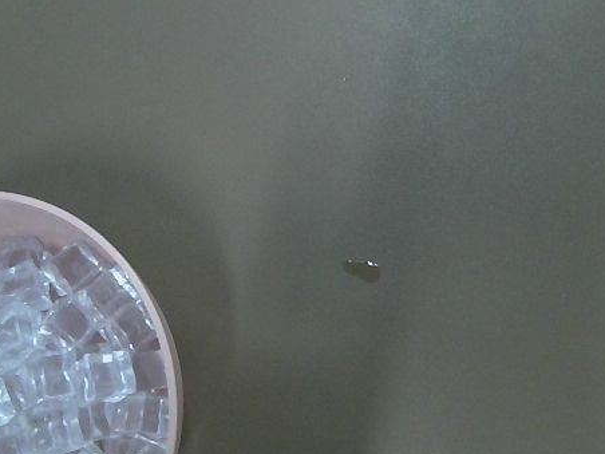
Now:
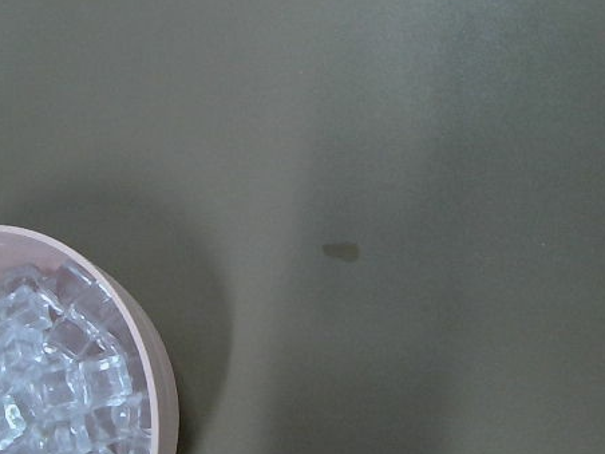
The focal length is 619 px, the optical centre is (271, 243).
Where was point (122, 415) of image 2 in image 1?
[118, 412]
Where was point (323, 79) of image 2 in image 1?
[366, 89]
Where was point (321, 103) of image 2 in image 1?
[362, 114]
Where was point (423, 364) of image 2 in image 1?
[431, 396]
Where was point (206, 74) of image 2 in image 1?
[243, 61]
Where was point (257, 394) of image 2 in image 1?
[256, 404]
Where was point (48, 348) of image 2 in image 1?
[44, 331]
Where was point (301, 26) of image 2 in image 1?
[351, 29]
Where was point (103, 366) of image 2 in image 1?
[106, 358]
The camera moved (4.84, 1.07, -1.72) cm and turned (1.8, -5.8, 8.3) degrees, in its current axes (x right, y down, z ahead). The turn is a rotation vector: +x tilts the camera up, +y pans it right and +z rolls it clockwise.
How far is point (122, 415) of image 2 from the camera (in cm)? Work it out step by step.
Same point in image 1: (118, 412)
Lens distortion: small
Without the rotation = (118, 412) rotated by (-1.8, 5.8, -8.3) degrees = (209, 446)
Parallax in x = 209 − 122 = 87 px
Pixels from centre = 209 − 271 = -62 px
Depth = (focal length × move right − pixels from centre × move ahead) / parallax = (619 × 4.84 − (-62) × (-1.72)) / 87 = (2995.96 − 106.64) / 87 = 2889.32 / 87 = 33.2 cm
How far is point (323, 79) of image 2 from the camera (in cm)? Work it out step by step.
Same point in image 1: (366, 89)
Lens distortion: small
Without the rotation = (366, 89) rotated by (-1.8, 5.8, -8.3) degrees = (408, 90)
Parallax in x = 408 − 323 = 85 px
Pixels from centre = 408 − 271 = 137 px
Depth = (focal length × move right − pixels from centre × move ahead) / parallax = (619 × 4.84 − 137 × (-1.72)) / 85 = (2995.96 − (-235.64)) / 85 = 3231.6 / 85 = 38.0 cm
